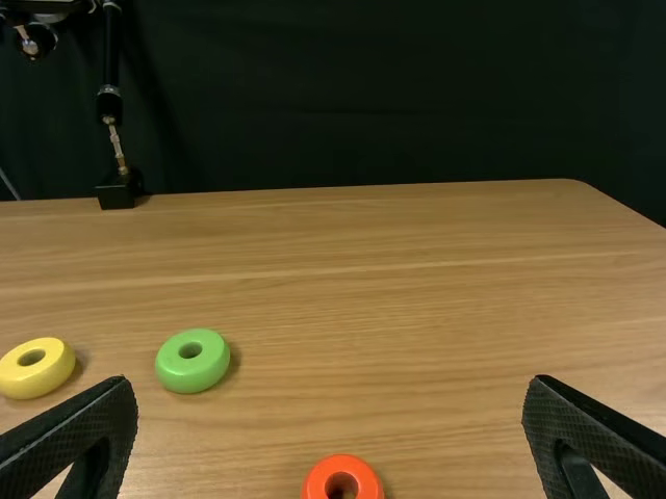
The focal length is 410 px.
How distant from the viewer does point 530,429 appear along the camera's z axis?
0.09 m

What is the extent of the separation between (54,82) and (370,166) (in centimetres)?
51.6

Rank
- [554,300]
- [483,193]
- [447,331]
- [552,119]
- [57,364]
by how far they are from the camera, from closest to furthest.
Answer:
[57,364], [447,331], [554,300], [483,193], [552,119]

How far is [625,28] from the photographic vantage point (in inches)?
23.81

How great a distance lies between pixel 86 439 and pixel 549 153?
0.78 meters

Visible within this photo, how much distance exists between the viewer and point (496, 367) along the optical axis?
30.5cm

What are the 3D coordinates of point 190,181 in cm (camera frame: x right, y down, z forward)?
(-23.8, -12.3, 71.0)

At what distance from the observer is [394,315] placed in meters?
0.36

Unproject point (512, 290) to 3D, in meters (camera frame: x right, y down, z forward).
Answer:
(0.180, 0.038, 0.389)

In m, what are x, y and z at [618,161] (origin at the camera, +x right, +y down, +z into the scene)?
(0.515, -0.159, 0.704)

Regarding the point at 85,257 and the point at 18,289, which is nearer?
the point at 18,289

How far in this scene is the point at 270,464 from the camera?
0.24 meters

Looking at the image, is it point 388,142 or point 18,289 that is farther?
point 388,142

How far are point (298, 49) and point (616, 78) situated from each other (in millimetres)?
507

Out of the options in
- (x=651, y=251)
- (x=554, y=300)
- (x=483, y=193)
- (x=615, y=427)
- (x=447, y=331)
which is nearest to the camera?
(x=615, y=427)

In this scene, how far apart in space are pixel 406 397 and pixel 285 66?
0.53 meters

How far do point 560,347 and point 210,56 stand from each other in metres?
0.60

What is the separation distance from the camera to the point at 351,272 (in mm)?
418

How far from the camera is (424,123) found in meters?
0.67

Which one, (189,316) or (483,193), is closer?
(189,316)

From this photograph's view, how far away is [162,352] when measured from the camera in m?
0.29

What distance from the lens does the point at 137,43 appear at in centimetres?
60.5

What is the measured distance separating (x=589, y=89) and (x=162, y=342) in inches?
28.50
